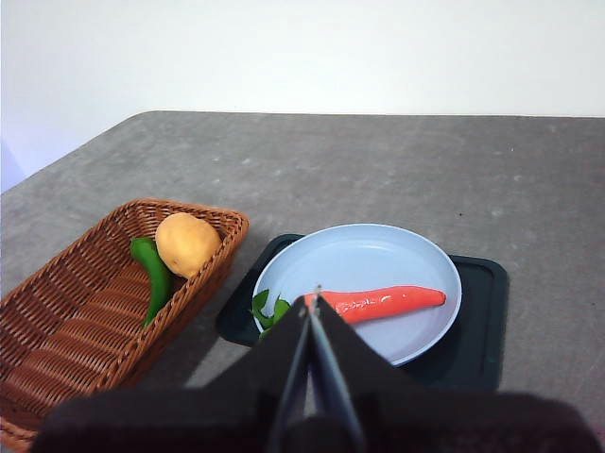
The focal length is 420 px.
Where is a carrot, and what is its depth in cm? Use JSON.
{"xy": [355, 306], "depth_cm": 38.5}
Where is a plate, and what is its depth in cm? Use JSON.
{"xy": [357, 257], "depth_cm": 47.0}
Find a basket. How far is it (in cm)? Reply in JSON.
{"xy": [74, 340], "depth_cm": 43.8}
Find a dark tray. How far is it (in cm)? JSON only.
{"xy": [465, 359], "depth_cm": 35.9}
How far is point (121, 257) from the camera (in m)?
0.52
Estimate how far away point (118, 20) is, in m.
0.89
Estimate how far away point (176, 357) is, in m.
0.41
